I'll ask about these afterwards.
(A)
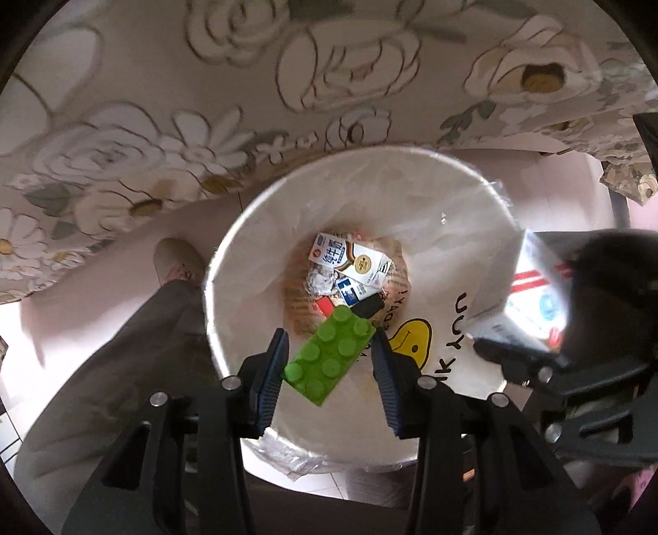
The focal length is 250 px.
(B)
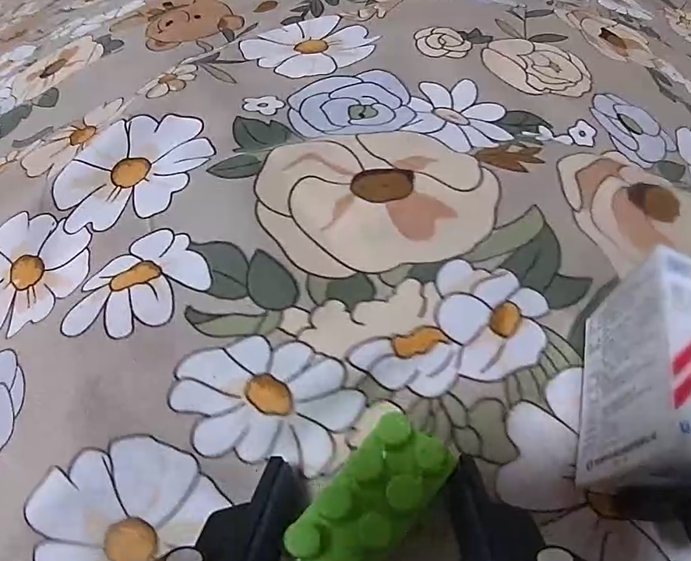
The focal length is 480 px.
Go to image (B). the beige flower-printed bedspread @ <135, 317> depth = 0.145 m.
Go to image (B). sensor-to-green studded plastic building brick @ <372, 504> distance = 0.091 m.
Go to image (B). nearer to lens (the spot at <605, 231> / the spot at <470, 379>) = The spot at <470, 379>.
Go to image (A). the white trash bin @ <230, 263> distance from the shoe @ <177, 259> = 0.282 m.
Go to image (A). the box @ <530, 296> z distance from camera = 0.088 m.
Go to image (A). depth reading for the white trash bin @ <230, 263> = 0.151 m.
